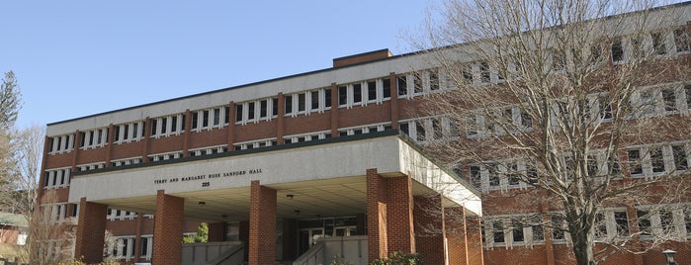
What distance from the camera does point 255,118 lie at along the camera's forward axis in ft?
141

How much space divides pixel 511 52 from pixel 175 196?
1394cm

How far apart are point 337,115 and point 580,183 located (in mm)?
21275

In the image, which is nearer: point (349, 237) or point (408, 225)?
point (408, 225)

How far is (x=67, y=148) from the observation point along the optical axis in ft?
169

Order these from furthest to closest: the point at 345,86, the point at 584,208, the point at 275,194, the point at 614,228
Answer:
the point at 345,86 → the point at 614,228 → the point at 275,194 → the point at 584,208

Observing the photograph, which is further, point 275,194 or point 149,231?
point 149,231

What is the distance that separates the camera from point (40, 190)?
51.0m

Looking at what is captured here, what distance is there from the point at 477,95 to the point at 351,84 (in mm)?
19510

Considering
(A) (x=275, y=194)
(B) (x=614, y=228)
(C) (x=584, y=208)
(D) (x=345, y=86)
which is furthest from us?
(D) (x=345, y=86)

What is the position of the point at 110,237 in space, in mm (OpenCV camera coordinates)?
(-17153, 7676, 43062)

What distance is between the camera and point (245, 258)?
31.4m

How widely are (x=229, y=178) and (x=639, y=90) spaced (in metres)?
14.9

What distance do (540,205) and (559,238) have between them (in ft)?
7.44

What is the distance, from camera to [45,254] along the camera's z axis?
26.5 metres

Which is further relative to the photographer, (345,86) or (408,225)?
(345,86)

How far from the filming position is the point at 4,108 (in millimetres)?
62375

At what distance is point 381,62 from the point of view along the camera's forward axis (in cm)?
3912

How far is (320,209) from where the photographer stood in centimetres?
2852

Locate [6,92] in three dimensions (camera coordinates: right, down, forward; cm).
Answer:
(-3631, -429, 6325)

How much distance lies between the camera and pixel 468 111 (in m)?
21.9

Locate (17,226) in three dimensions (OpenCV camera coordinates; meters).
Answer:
(-36.67, 10.55, 66.00)

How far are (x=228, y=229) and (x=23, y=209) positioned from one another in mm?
32283
